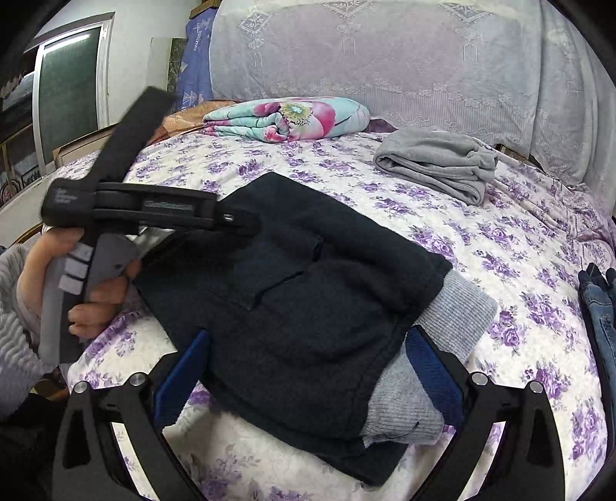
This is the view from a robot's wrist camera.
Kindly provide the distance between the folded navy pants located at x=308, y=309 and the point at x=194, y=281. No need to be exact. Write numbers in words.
eight centimetres
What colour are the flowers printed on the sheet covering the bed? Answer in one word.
Purple
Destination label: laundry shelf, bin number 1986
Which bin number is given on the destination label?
The label gives bin number 1986.
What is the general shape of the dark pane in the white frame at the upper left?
The dark pane is roughly rectangular.
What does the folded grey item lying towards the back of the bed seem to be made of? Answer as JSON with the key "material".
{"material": "fabric"}
